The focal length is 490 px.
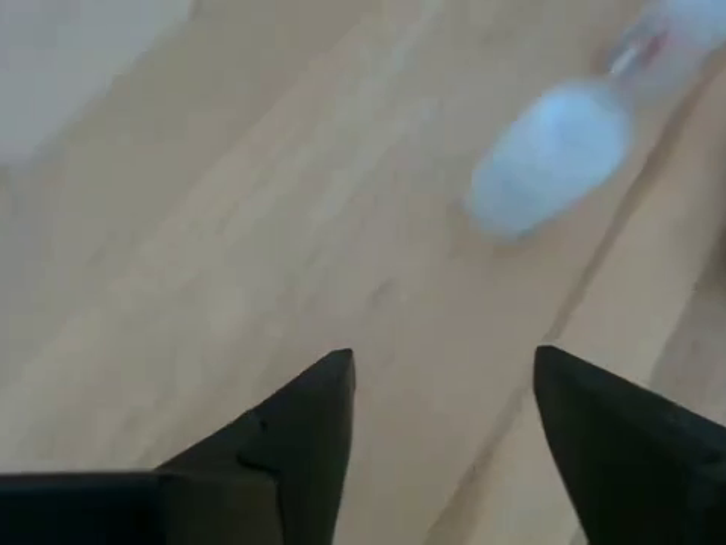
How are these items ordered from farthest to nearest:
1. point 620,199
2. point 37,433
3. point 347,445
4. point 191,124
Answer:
1. point 620,199
2. point 191,124
3. point 37,433
4. point 347,445

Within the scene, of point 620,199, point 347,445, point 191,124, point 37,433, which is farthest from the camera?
point 620,199

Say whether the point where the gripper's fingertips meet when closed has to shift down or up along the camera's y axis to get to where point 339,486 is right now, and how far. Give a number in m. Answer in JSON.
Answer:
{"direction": "down", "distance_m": 0.019}

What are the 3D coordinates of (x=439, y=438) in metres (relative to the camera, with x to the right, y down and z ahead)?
(0.027, 0.057, 0.167)

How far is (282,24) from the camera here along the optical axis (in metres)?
0.193

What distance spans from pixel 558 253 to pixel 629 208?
0.043 meters

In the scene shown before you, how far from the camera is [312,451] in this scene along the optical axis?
0.072m

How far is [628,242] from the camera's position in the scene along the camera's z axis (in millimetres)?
198

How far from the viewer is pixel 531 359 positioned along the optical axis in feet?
0.587

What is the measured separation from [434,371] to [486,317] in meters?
0.029

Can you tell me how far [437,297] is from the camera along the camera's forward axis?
0.178m

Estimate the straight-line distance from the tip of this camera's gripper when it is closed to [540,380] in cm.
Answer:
2.1

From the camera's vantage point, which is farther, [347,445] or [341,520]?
[341,520]

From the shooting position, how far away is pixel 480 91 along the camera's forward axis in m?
0.202

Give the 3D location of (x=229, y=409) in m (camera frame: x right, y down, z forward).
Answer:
(-0.042, 0.043, 0.157)

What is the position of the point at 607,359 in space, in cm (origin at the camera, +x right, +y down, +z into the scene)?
(9.6, 3.4, 18.4)

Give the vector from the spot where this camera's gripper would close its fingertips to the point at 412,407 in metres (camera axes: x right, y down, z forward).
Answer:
(-0.001, 0.026, 0.059)

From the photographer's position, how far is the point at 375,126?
7.47 inches

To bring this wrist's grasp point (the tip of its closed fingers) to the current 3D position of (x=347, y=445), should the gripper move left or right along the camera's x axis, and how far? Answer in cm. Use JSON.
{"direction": "left", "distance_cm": 2.2}

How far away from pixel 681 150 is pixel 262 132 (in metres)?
0.187

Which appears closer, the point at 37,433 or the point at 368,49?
the point at 37,433

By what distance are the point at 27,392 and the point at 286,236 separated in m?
0.089

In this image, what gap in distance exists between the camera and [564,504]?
16.8 centimetres

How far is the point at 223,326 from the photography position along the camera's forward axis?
0.163 meters

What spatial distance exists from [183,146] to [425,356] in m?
0.112

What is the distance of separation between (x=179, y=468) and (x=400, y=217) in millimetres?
136
